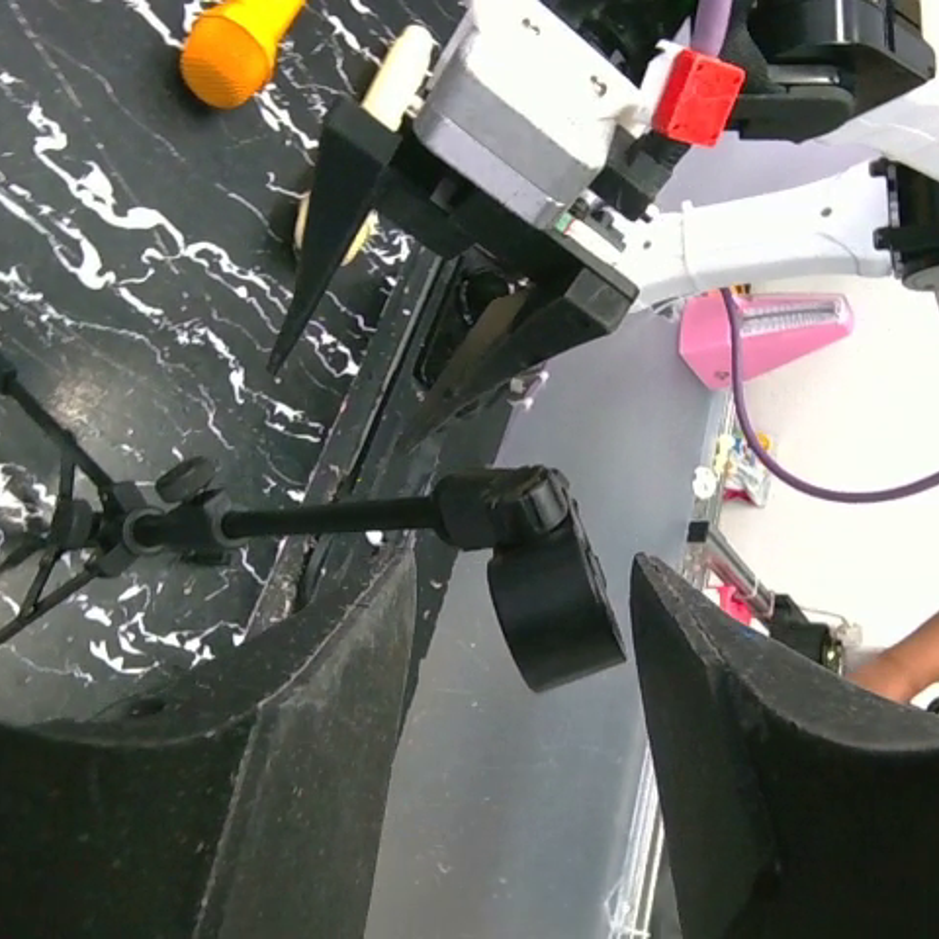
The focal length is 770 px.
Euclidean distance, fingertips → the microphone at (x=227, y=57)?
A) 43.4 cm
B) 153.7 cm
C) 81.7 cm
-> A
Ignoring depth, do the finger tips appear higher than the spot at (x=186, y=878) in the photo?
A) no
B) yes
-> B
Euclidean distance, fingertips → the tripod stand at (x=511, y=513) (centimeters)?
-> 1.8 cm
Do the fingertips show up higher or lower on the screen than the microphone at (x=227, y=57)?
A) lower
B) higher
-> A
